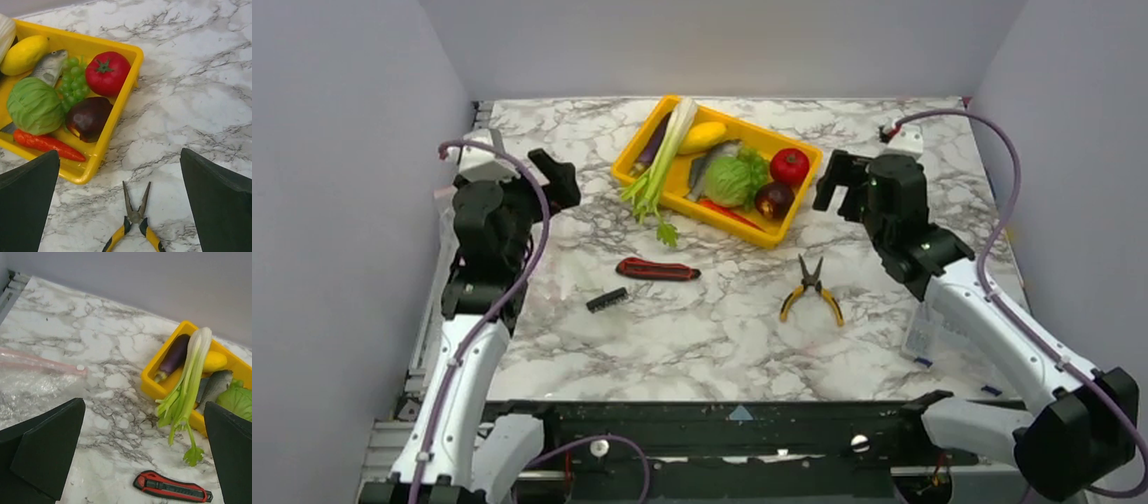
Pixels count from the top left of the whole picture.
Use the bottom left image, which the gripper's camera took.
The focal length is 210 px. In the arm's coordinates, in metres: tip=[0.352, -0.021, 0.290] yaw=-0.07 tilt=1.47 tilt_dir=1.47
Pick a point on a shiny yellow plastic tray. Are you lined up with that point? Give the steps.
Shiny yellow plastic tray: at (148, 378)
Going straight down, the gripper lands at: (92, 471)
Error right in the picture ≈ 0.077 m
Error up in the picture ≈ 0.170 m
Picture right, in the arm's axes = (cos(yaw), sin(yaw)) = (cos(-0.07), sin(-0.07)) = (0.998, -0.070)
Picture up, in the arm's axes = (-sin(yaw), cos(yaw)) = (0.070, 0.998)
Move = error right × picture right + error up × picture up = 0.077 × (0.998, -0.070) + 0.170 × (0.070, 0.998) = (0.089, 0.164) m
New position = tip + move = (0.352, -0.021) + (0.089, 0.164) = (0.441, 0.143) m
Length of the move = √(0.089² + 0.164²) = 0.187 m
Lined up (within 0.02 m)? 0.187 ≥ 0.02, so no
